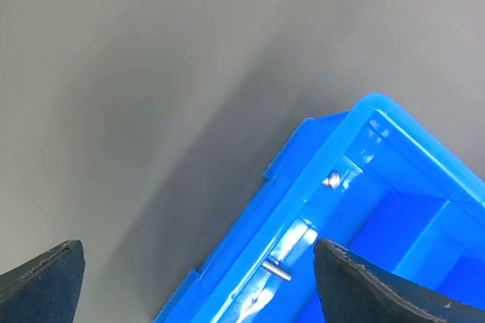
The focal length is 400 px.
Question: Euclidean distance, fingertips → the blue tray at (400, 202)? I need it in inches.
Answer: Around 7.3 in

